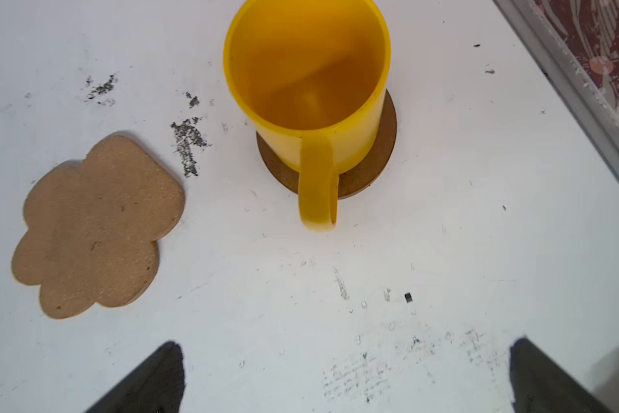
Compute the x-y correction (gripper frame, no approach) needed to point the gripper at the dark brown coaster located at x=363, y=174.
right: 1.1cm, down: 2.4cm
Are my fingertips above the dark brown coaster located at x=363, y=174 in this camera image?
no
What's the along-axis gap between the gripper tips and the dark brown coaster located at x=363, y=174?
15.6cm
